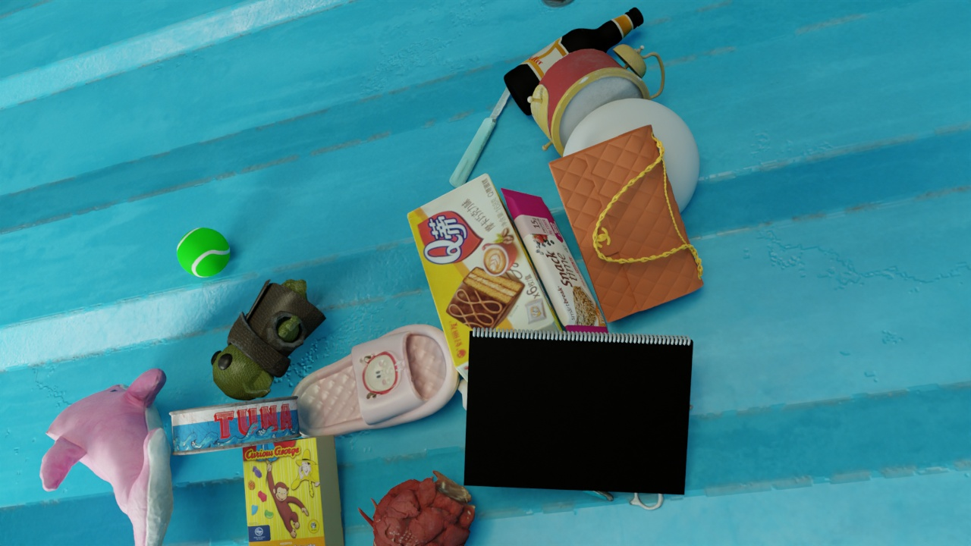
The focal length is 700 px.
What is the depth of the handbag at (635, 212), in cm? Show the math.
Edge pixels: (600, 142), (660, 304)
Physical span ≈ 17.5 cm
Apparent span = √((660 - 600)² + (304 - 142)²) = 173 px
Depth = focal length × physical span / apparent span = 700 × 17.5 / 173 = 70.8 cm
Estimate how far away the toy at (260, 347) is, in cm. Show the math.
Edge pixels: (306, 282), (223, 393)
Physical span ≈ 16.0 cm
Apparent span = √((306 - 223)² + (393 - 282)²) = 139 px
Depth = focal length × physical span / apparent span = 700 × 16.0 / 139 = 80.6 cm
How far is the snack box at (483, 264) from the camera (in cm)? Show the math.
Edge pixels: (483, 174), (557, 331)
Physical span ≈ 18.9 cm
Apparent span = √((557 - 483)² + (331 - 174)²) = 174 px
Depth = focal length × physical span / apparent span = 700 × 18.9 / 174 = 76.0 cm
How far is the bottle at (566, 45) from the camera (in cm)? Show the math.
Edge pixels: (516, 105), (636, 8)
Physical span ≈ 19.0 cm
Apparent span = √((636 - 516)² + (105 - 8)²) = 154 px
Depth = focal length × physical span / apparent span = 700 × 19.0 / 154 = 86.4 cm
